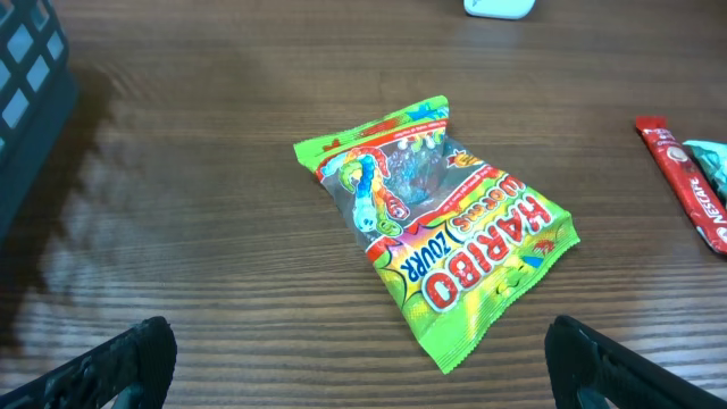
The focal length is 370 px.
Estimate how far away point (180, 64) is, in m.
0.354
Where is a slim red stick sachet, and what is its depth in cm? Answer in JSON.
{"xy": [698, 198], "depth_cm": 30.9}
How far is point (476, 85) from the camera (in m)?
0.381
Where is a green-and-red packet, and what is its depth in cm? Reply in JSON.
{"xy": [462, 234], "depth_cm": 23.9}
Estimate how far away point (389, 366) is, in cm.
21.9
